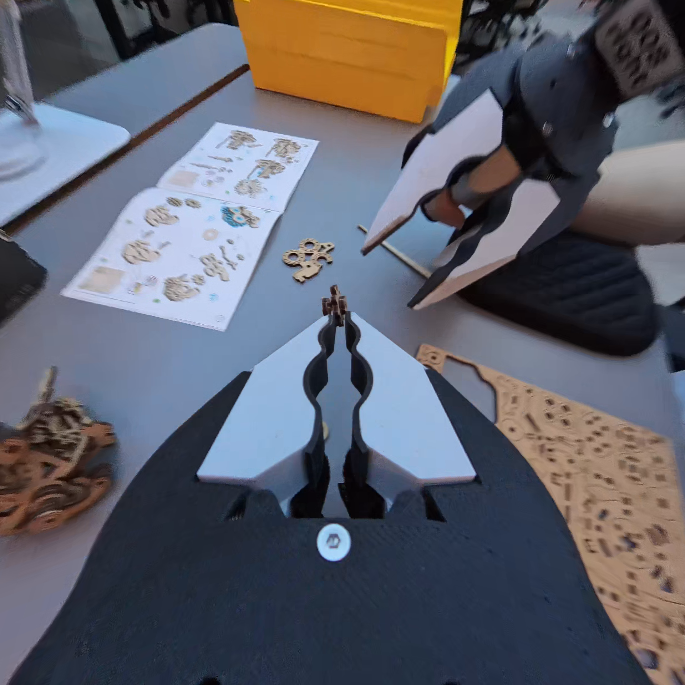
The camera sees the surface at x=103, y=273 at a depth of 249mm.
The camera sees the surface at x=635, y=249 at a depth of 304mm.
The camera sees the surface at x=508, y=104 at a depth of 154mm.
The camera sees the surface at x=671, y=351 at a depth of 372mm.
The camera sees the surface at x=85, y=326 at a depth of 223mm.
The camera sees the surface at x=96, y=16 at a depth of 2729mm.
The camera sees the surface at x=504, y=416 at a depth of 204mm.
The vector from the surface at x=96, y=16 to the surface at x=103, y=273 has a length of 4460mm.
